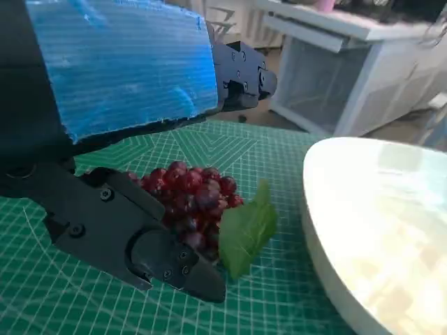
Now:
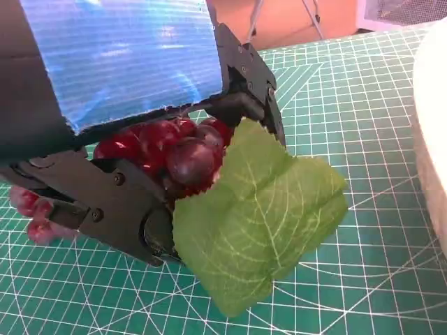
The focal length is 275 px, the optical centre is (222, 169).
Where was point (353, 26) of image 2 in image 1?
[267, 106]
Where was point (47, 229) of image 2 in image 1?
hidden
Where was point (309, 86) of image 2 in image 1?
[249, 153]
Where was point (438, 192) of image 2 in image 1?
[306, 212]
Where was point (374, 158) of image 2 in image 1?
[280, 201]
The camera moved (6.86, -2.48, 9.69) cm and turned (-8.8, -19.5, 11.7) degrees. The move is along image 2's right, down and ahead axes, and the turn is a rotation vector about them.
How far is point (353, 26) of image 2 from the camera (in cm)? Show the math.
Match in image 1: (267, 106)
Lens distortion: small
Without the rotation = (267, 106) rotated by (8.8, 19.5, -11.7) degrees = (356, 29)
Parallax in x = 356 - 353 = 3 px, too small to triangulate
Depth by eye ≈ 210.8 cm
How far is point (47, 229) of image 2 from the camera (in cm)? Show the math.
Match in image 1: hidden, so can't triangulate
Depth by eye ≈ 16.0 cm
